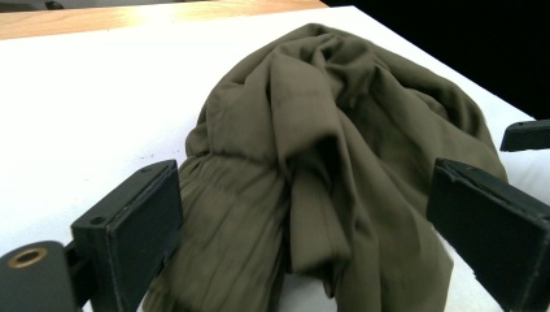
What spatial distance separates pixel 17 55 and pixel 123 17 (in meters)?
0.142

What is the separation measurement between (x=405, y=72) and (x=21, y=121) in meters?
0.252

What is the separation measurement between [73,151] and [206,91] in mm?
114

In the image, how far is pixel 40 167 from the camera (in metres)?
0.172

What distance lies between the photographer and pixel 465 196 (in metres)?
0.077

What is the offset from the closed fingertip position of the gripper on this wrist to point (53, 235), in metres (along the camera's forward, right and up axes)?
(0.035, -0.128, -0.035)

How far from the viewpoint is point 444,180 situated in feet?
0.277

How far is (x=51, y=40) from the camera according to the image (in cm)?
25.2

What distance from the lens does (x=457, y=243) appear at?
82 mm

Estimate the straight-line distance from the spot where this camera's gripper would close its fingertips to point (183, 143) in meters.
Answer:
0.124

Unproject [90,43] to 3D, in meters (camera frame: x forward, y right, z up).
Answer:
(0.262, -0.174, 0.106)

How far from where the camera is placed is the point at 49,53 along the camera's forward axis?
0.792 ft

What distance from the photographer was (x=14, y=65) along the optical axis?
8.81 inches

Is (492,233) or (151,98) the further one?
(151,98)

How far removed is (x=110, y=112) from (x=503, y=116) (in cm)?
42.8

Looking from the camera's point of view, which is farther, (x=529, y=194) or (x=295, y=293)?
(x=529, y=194)

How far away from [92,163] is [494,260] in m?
0.208

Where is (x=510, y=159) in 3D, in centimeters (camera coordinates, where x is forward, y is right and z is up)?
(28.8, 24.2, -0.3)

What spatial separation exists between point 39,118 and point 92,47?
98 millimetres

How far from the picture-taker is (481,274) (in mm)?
74

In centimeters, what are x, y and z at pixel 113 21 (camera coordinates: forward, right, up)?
(33.0, -19.1, 15.9)

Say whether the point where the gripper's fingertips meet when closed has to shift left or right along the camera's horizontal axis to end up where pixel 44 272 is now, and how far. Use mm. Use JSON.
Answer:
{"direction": "left", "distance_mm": 53}

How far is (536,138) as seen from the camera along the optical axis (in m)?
0.220

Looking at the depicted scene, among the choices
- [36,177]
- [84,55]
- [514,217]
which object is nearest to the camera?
[514,217]

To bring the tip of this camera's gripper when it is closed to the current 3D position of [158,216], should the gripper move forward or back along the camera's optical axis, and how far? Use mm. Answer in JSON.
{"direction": "back", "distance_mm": 36}

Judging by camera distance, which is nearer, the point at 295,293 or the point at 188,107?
the point at 295,293

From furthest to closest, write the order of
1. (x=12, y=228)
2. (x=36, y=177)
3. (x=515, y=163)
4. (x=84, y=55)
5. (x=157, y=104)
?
1. (x=515, y=163)
2. (x=84, y=55)
3. (x=157, y=104)
4. (x=36, y=177)
5. (x=12, y=228)
